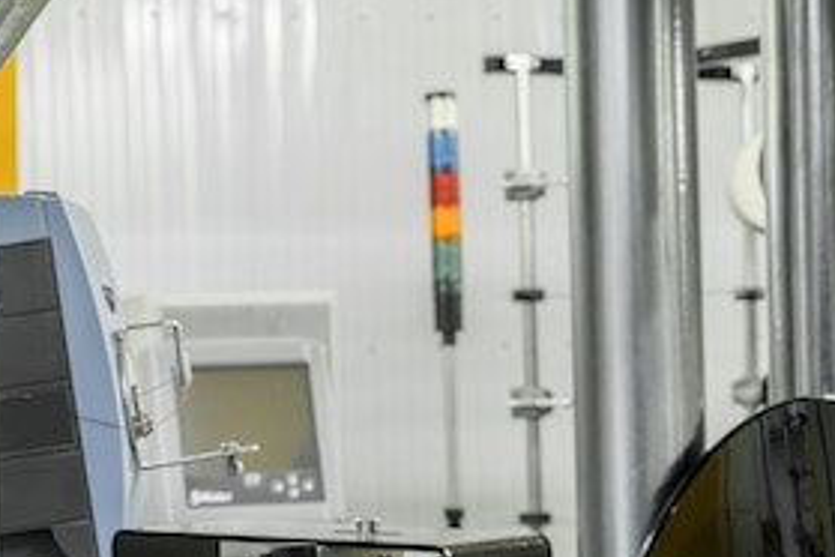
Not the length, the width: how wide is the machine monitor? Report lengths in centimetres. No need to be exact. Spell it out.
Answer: Twenty-nine centimetres
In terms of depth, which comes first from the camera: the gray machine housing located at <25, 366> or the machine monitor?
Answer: The gray machine housing
